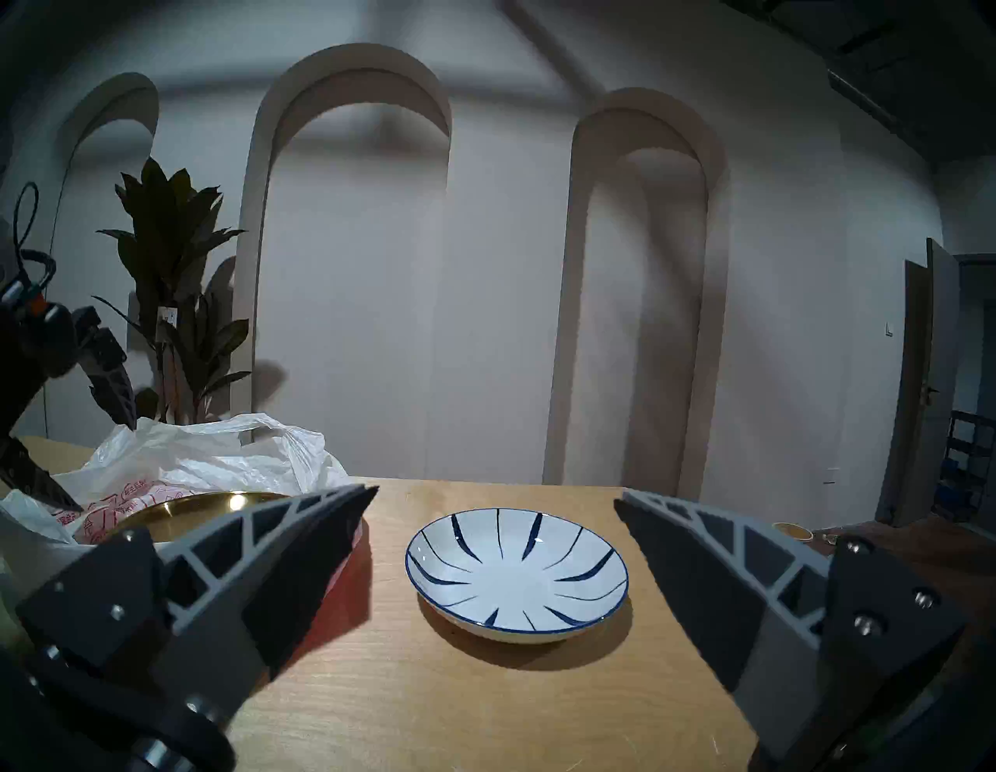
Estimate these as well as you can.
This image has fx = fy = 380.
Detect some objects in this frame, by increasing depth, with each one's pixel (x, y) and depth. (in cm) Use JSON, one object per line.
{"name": "gold metal plate", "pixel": [168, 521], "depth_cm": 36.3}
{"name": "blue and white plate", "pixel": [509, 575], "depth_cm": 36.7}
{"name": "white plastic bag", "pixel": [250, 452], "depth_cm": 49.0}
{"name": "green potted plant", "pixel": [171, 239], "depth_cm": 112.4}

